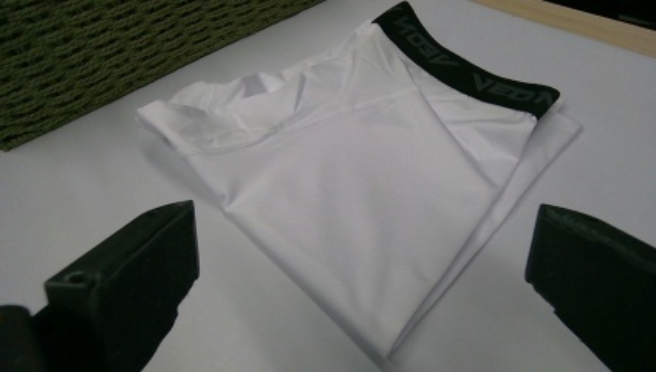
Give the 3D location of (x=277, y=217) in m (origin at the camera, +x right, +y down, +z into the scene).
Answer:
(-0.029, 0.019, 0.200)

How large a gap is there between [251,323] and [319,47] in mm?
266

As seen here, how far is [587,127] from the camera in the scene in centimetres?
23.4

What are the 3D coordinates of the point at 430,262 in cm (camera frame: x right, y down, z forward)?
(5.3, 4.0, 17.3)

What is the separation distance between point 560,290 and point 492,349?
91mm

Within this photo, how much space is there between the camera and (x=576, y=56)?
0.288 metres

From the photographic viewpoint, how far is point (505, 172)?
208 millimetres

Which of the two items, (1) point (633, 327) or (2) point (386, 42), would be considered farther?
(2) point (386, 42)

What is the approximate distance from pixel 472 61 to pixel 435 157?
0.134 meters

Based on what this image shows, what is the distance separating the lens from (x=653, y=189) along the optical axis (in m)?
0.198

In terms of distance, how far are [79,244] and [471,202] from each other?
0.790 ft

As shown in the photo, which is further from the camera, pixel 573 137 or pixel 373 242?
pixel 573 137

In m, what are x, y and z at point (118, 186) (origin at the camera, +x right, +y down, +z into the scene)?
(-0.149, 0.001, 0.238)

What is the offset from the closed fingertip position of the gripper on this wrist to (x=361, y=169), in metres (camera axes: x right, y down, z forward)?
(0.013, -0.017, 0.106)

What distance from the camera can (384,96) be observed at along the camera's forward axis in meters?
0.257

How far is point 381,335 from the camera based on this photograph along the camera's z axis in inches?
6.01

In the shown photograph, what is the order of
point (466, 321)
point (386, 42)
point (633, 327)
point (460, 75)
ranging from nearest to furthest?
1. point (633, 327)
2. point (466, 321)
3. point (460, 75)
4. point (386, 42)

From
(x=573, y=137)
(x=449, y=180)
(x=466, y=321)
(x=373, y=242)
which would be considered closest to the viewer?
(x=466, y=321)

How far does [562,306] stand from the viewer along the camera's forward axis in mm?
76

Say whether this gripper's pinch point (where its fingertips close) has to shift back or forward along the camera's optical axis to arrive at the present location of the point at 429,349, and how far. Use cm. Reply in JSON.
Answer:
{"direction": "forward", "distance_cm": 3.9}

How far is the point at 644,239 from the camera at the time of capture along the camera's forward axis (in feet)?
0.588

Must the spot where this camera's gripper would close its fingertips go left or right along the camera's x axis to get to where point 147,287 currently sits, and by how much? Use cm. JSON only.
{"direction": "left", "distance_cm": 4.3}

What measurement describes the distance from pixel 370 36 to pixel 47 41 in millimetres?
252

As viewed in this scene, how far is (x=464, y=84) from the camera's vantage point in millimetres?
260

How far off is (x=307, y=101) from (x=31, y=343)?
234 mm

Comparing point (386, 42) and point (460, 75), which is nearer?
point (460, 75)

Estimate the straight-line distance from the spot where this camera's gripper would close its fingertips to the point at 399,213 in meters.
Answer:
0.090
